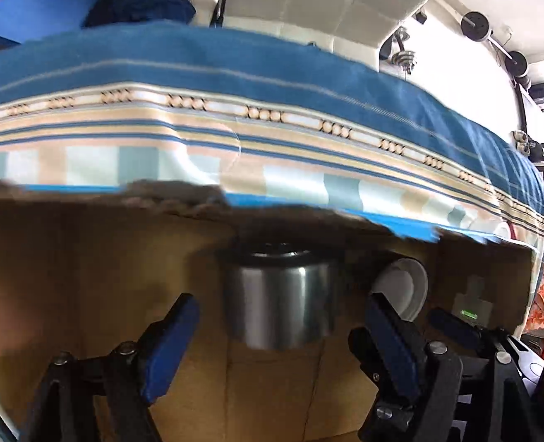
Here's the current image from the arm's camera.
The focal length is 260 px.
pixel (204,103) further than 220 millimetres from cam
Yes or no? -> No.
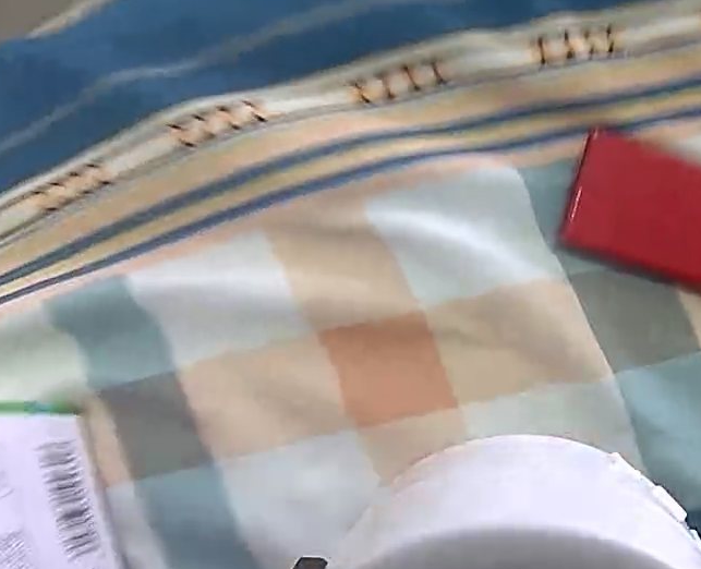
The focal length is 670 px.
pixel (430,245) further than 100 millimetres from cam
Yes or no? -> Yes.
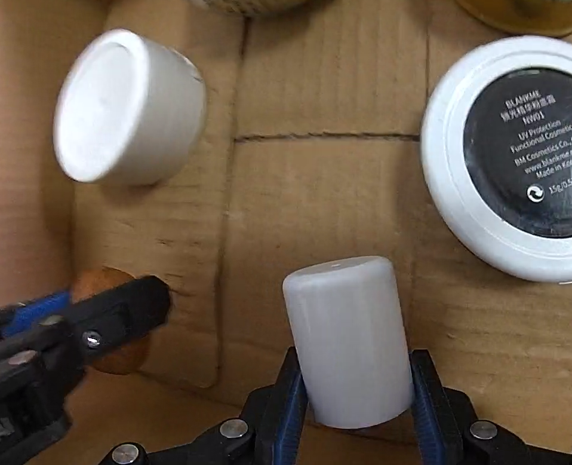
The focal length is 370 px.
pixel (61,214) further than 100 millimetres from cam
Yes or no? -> Yes.
